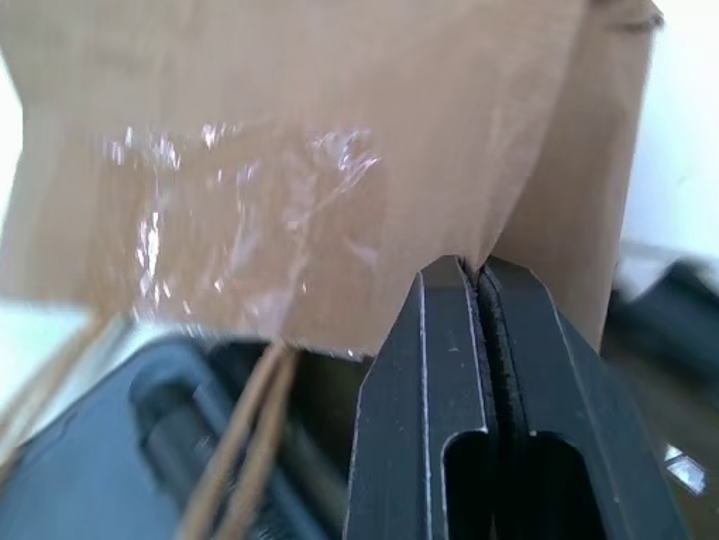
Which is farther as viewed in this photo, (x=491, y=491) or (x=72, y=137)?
(x=72, y=137)

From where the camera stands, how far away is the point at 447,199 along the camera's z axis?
10.4 centimetres

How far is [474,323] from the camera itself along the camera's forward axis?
0.234 ft

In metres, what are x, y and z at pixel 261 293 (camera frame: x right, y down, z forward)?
(-0.022, 0.005, 0.126)

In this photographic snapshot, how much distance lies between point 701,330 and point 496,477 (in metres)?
0.09

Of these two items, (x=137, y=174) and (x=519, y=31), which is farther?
(x=137, y=174)

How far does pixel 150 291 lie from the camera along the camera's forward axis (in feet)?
0.47

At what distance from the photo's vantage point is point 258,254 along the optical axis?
0.420 feet

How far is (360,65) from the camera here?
121 mm

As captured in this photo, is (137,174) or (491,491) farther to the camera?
(137,174)

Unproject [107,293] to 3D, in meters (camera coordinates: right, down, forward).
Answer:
(-0.067, 0.006, 0.152)

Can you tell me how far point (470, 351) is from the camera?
67 mm

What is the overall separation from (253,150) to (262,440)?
0.221ft

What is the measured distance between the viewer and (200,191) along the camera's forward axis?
140mm

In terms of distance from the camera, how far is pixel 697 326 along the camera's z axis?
4.75 inches

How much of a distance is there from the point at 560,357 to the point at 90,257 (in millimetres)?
133

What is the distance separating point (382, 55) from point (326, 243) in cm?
4.2

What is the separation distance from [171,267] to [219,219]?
0.02 metres

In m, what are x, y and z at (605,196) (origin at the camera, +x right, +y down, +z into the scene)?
(0.044, -0.013, 0.097)

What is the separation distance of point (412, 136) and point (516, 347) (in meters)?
0.06

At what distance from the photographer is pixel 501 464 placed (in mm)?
61

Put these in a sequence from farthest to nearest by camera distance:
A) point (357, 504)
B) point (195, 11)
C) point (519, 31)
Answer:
point (195, 11) > point (519, 31) > point (357, 504)

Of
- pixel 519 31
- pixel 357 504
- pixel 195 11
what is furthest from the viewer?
pixel 195 11
